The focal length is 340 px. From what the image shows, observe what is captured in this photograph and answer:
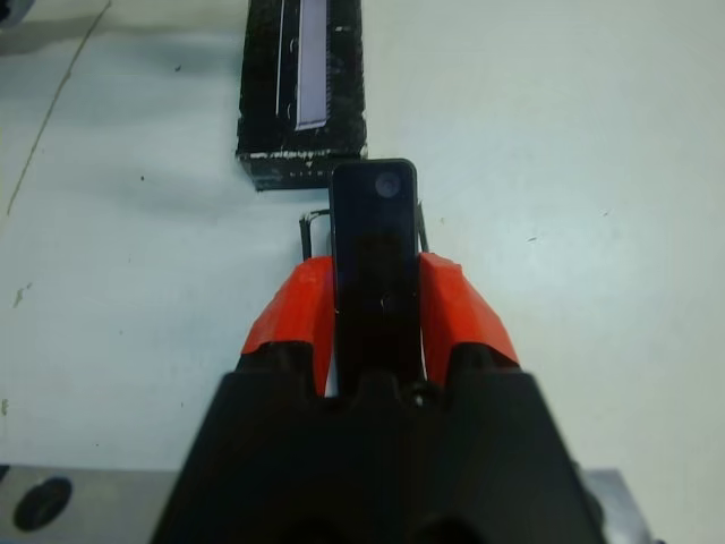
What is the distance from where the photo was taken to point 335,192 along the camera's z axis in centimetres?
11.1

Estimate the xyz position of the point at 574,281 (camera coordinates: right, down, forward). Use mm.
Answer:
(87, -5, 145)

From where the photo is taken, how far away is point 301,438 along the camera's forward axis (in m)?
0.051

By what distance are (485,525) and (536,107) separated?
18.7 cm

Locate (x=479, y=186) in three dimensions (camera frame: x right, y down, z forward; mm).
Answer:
(49, -49, 156)

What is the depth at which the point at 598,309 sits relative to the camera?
14.2cm

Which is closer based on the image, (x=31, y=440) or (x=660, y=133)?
(x=31, y=440)

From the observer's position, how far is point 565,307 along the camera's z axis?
0.142 metres

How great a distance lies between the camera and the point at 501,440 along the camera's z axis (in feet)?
0.168

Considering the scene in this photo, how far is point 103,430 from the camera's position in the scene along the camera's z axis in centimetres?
13.2

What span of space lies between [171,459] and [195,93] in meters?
0.172

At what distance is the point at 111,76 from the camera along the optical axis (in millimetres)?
175

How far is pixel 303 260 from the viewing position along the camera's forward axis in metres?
0.149

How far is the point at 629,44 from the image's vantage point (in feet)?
0.579

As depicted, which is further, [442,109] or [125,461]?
[442,109]

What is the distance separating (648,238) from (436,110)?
114 millimetres

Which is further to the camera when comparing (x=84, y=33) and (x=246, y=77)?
(x=84, y=33)

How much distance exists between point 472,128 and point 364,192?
0.287 feet

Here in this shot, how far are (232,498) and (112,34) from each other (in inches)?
10.00

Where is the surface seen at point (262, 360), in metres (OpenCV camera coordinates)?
(-0.024, 0.014, 0.072)

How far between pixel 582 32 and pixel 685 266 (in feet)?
0.444
